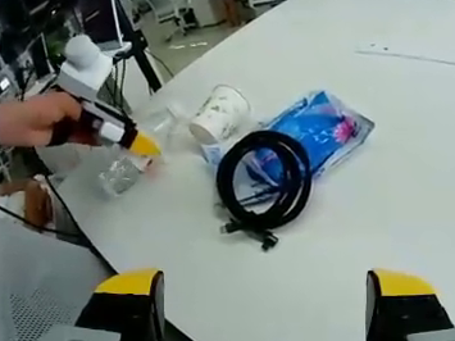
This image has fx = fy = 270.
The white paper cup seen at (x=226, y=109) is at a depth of 39.2 cm.
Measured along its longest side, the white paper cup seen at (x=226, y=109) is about 9.4 cm.
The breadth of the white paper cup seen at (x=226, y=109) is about 6.0 cm.
